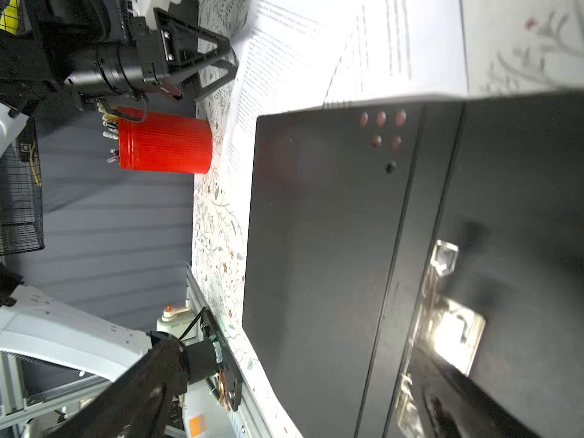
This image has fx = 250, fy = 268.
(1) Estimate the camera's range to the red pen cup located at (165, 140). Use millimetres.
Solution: 444 mm
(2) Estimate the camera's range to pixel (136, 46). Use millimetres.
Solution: 280 mm
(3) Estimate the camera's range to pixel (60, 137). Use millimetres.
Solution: 508 mm
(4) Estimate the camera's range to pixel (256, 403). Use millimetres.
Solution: 374 mm
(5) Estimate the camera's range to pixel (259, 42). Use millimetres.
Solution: 315 mm
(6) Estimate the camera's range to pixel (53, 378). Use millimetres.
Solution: 621 mm
